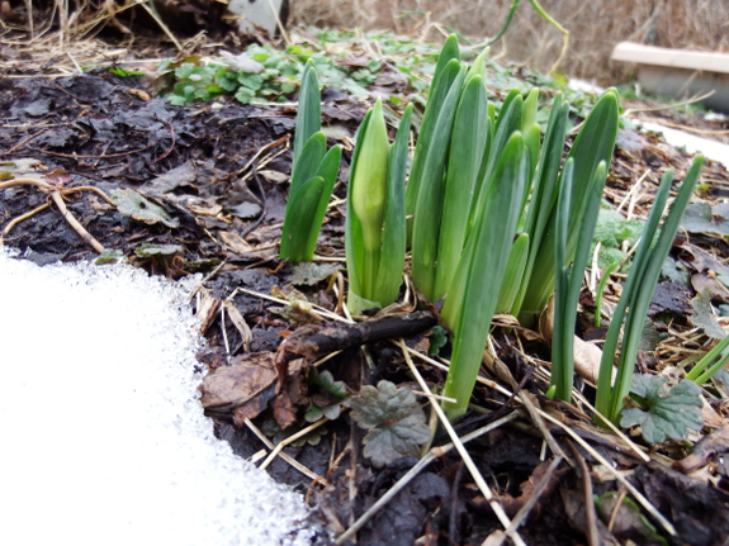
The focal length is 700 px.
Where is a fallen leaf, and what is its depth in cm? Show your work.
Position in the image: (242, 383)
Edge pixels: (200, 398), (278, 371)
Size in the image = sqrt((278 - 200)**2 + (398 - 371)**2) = 83 px
Real size ~ 3.3 cm
Depth = focal length * real size / size in the image = 700 * 3.3 / 83 = 27.8 cm
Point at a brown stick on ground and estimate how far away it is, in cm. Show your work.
Position in the image: (353, 335)
Edge pixels: (279, 350), (436, 318)
Size in the image = sqrt((436 - 279)**2 + (350 - 318)**2) = 160 px
Real size ~ 6.5 cm
Depth = focal length * real size / size in the image = 700 * 6.5 / 160 = 28.4 cm
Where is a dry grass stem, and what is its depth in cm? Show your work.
Position in the image: (285, 455)
Edge pixels: (245, 422), (326, 485)
Size in the image = sqrt((326 - 245)**2 + (485 - 422)**2) = 103 px
Real size ~ 3.9 cm
Depth = focal length * real size / size in the image = 700 * 3.9 / 103 = 26.5 cm
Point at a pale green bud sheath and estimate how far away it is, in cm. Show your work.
Position in the image: (370, 193)
Edge pixels: (368, 297), (378, 99)
Size in the image = sqrt((378 - 368)**2 + (297 - 99)**2) = 198 px
Real size ~ 8.0 cm
Depth = focal length * real size / size in the image = 700 * 8.0 / 198 = 28.3 cm
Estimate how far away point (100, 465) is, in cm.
25.5
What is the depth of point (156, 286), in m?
0.340
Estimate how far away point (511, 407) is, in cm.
27.2
